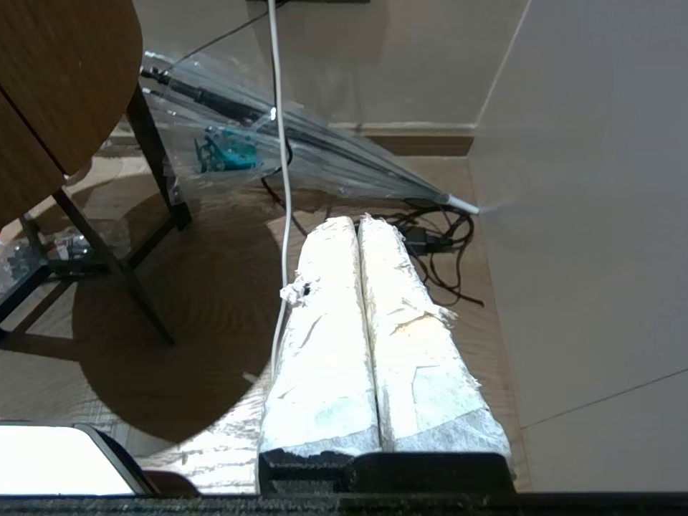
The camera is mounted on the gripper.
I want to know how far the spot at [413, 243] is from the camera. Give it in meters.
About 0.800 m.
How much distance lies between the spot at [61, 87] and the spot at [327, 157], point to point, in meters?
About 0.519 m.
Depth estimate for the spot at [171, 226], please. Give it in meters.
About 0.800 m.
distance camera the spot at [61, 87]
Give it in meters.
About 0.294 m.
